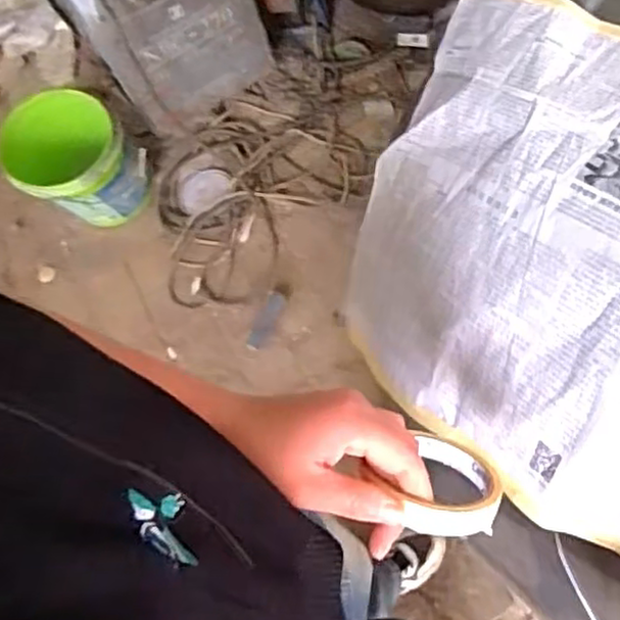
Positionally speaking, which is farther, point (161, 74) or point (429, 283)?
point (161, 74)

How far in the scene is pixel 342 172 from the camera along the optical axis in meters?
1.742

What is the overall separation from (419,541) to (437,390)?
835mm

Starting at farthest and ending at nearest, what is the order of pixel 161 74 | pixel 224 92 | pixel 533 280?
pixel 224 92, pixel 161 74, pixel 533 280

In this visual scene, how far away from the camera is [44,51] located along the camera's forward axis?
7.014ft

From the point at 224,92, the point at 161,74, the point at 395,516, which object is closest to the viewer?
the point at 395,516

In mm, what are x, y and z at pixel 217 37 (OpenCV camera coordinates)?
(-210, -668, 1747)

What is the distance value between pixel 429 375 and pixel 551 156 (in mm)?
201

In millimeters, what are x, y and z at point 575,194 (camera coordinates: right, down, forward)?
(194, -85, 473)

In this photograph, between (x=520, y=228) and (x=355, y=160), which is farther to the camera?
(x=355, y=160)

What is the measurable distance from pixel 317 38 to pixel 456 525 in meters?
1.743

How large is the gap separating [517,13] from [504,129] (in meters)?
0.119

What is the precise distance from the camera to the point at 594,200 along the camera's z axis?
18.16 inches

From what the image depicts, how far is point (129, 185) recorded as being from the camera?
1.789 m

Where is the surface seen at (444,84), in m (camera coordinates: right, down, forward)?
(0.130, -0.216, 0.639)

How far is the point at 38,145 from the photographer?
1735mm

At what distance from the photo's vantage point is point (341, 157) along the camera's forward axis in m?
1.766

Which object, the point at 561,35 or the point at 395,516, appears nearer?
the point at 395,516

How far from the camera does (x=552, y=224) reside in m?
0.480

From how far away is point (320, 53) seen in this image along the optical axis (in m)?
1.902

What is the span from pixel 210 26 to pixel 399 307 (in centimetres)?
132.5

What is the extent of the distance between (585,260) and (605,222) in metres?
0.031

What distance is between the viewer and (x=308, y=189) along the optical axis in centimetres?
174.7
